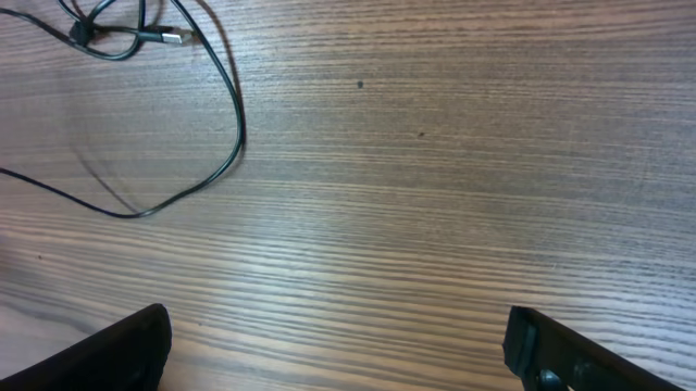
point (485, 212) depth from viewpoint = 21.3cm
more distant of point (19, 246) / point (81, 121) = point (19, 246)
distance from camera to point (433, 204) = 21.9cm
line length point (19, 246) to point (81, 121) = 16.8cm
